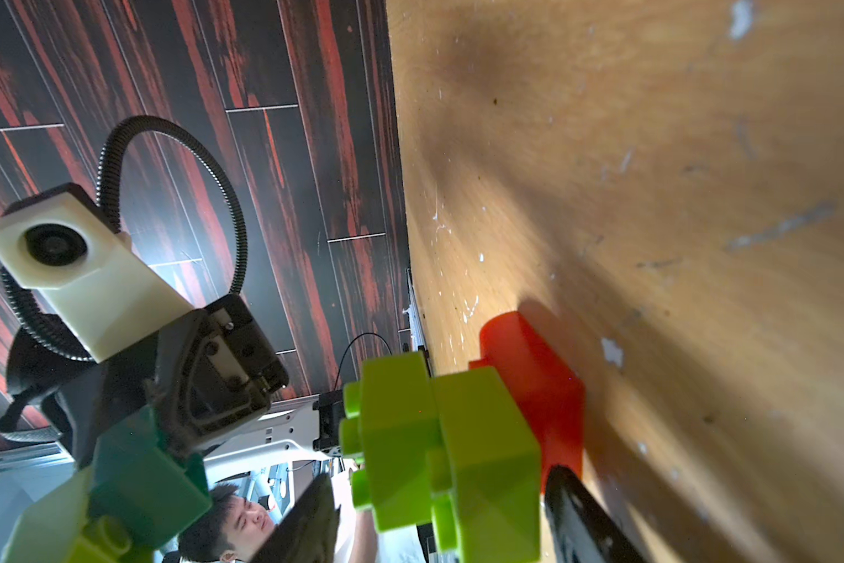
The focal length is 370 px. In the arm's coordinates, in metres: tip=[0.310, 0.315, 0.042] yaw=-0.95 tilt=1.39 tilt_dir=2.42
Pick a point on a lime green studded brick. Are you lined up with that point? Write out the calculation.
Lime green studded brick: pixel (443, 441)
Where the gripper would land if lowered straight down: (436, 490)
Gap right in the picture ~ -0.001 m
Gap up in the picture ~ 0.021 m
Picture right, in the arm's axes = (cos(yaw), sin(yaw)) = (cos(-0.95), sin(-0.95)) = (0.582, -0.813)
Picture up, in the arm's axes = (-sin(yaw), cos(yaw)) = (0.813, 0.582)
Move = gap right * picture right + gap up * picture up = -0.001 * (0.582, -0.813) + 0.021 * (0.813, 0.582) = (0.016, 0.013) m
New position = tip + move = (0.310, 0.315) + (0.016, 0.013) = (0.326, 0.328) m
Distance to move = sqrt(0.016**2 + 0.013**2) = 0.021 m
Lined up (within 0.02 m)? 0.021 >= 0.02, so no
